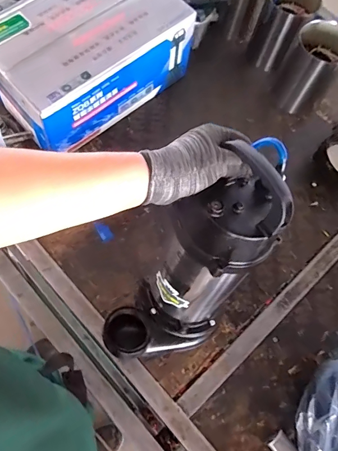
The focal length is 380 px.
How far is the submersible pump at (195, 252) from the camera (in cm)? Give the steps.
Edge pixels: (282, 144), (124, 359)
Real span ≈ 35.7 cm
Apparent span = √((282 - 124)² + (359 - 144)²) = 267 px
Distance = focal length × real span / apparent span = 380 × 35.7 / 267 = 50.8 cm
